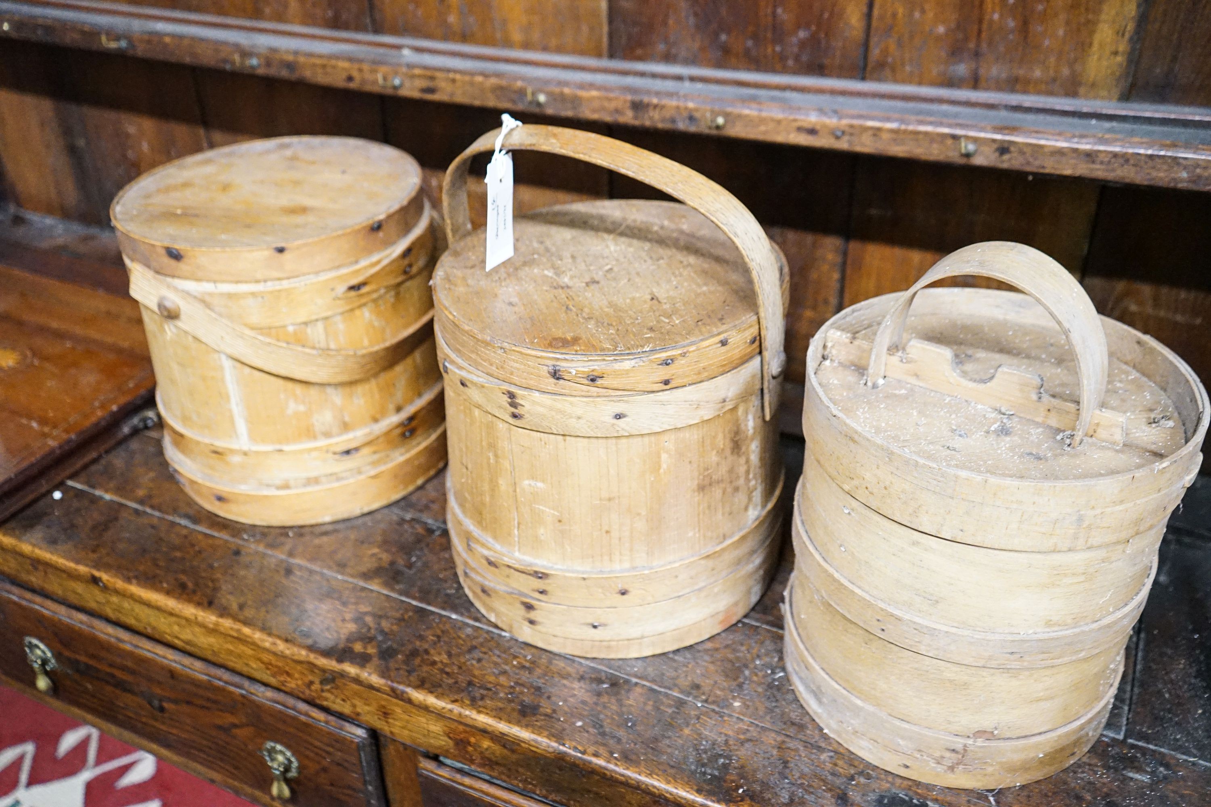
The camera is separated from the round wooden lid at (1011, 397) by 1.0 metres.
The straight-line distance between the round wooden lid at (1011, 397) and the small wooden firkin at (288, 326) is 0.5 metres.
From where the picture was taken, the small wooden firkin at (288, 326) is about 1.2 metres away.
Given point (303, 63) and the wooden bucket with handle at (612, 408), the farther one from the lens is point (303, 63).
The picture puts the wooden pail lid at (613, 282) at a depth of 1.1 metres.
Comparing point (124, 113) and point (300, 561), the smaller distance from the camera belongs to point (300, 561).
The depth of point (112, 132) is 1.6 metres.
